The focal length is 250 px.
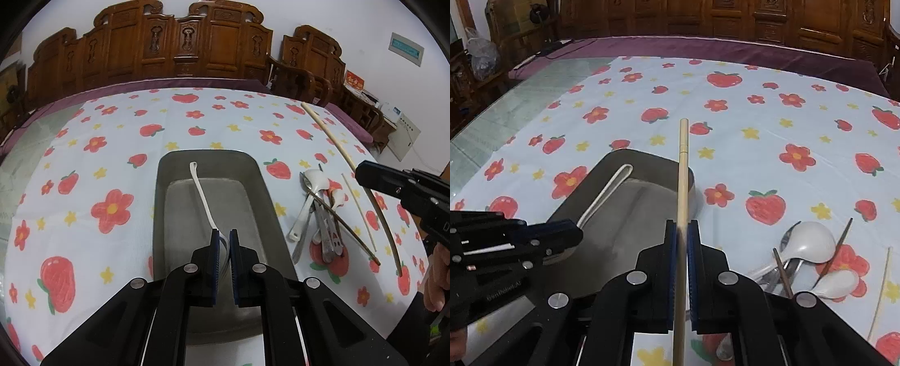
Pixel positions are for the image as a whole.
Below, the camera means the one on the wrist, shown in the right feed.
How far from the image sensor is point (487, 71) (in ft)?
4.175

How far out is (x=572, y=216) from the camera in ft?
0.914

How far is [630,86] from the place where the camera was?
21.76 inches

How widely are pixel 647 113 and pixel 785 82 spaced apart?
1.031 feet

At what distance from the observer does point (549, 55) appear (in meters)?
1.308

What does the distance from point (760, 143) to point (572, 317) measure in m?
0.357

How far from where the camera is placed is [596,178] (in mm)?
298

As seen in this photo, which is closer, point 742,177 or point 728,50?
point 742,177

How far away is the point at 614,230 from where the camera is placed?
0.290 meters

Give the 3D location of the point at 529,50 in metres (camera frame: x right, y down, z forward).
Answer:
(-1.051, -0.930, 1.389)

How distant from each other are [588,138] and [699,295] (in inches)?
16.00

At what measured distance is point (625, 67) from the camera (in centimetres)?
64.7

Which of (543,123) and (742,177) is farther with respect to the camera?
(543,123)

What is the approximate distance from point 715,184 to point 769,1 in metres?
1.095

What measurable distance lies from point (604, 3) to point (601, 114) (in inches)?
52.56

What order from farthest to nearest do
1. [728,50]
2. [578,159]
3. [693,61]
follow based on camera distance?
[728,50] > [693,61] > [578,159]

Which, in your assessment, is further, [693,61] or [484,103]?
[484,103]

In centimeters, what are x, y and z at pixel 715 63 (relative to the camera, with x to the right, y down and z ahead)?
(10.3, -31.2, 59.5)

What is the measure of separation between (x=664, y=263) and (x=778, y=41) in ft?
4.041

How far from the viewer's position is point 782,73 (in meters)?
0.523

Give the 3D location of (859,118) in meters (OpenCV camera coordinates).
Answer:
(0.366, -0.122, 0.384)

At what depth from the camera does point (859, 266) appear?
8.42 inches

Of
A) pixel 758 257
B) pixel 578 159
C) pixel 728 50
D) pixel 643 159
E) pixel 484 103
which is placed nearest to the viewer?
pixel 758 257
